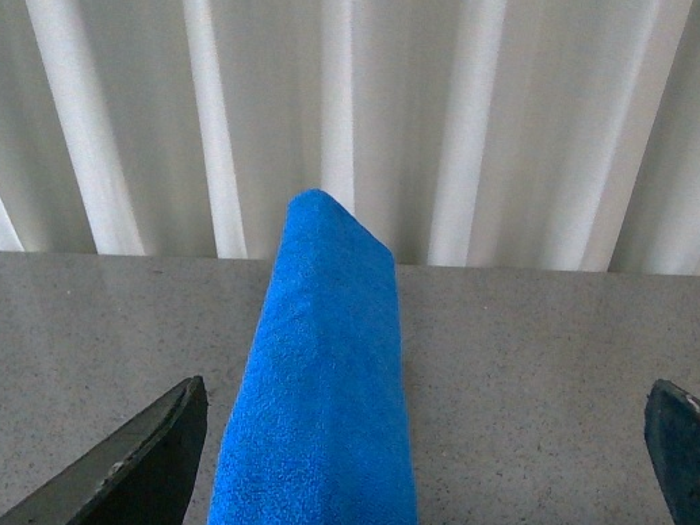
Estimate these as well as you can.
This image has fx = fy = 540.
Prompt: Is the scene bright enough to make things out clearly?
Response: Yes, the light is soft and even enough to see everything clearly.

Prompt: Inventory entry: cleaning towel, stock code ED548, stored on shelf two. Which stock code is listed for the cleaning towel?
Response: The stock code listed is ED548.

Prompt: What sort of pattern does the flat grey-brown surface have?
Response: It has a fine speckled pattern with small dark flecks.

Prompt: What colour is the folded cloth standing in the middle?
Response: The cloth is bright blue.

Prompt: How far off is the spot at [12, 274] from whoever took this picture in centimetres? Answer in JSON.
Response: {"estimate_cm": 67.1}

